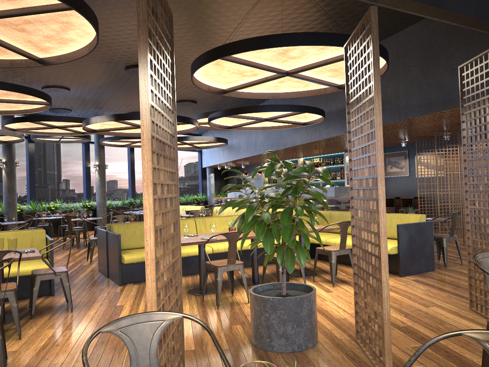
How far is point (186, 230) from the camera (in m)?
6.04
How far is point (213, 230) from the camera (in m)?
5.88
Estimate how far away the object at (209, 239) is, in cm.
576.4
